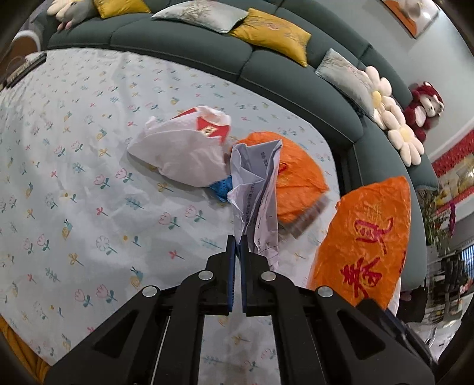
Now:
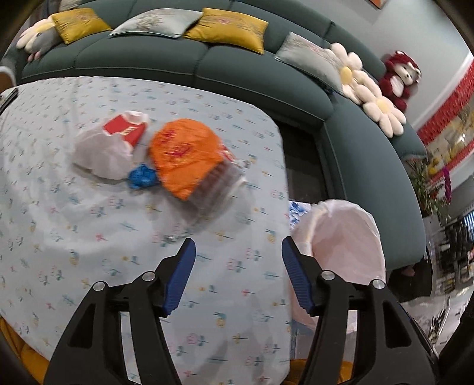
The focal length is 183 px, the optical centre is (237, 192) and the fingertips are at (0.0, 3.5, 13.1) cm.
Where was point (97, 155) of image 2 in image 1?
[179, 155]
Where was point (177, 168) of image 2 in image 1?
[278, 189]
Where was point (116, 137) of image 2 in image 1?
[211, 140]
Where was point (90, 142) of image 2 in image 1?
[172, 138]
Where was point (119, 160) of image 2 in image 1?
[208, 167]
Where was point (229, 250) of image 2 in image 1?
[303, 270]
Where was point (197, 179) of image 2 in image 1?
[305, 206]
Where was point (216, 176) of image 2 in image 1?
[314, 204]
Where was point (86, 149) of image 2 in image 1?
[162, 145]
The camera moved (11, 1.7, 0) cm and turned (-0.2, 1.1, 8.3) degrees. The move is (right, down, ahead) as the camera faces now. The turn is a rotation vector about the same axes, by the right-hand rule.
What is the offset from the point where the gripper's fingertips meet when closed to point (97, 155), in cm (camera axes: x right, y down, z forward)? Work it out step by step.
Same point in image 1: (179, 155)
Lens distortion: too large to triangulate
Estimated depth ≈ 18.1 cm
Right of the camera ≈ -18.0 cm
Down from the camera ≈ -4.8 cm
Offset = (right, down, depth) - fingertips = (-18.0, -4.8, 18.1) - (0.0, 3.5, 13.1) = (-18.0, -8.3, 5.0) cm
Between the fingers? no
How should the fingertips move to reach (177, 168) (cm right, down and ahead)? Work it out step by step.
Same point in image 1: (278, 189)
Lens distortion: small
With the camera's turn undone = (278, 189) rotated by (0.2, -1.1, -8.3) degrees = (273, 183)
Disparity in x = 273 - 177 = 96 px
Pixels from centre = 273 - 237 = 36 px
Depth = (focal length · move right - pixels from centre · move ahead) / disparity = (183 · 11 - 36 · 0) / 96 = (2013 - 0) / 96 = 2013 / 96 = 21.0 cm
Right of the camera ≈ -7.2 cm
Down from the camera ≈ -2.8 cm
Offset = (right, down, depth) - fingertips = (-7.2, -2.8, 21.0) - (0.0, 3.5, 13.1) = (-7.2, -6.3, 7.9) cm
Between the fingers? no
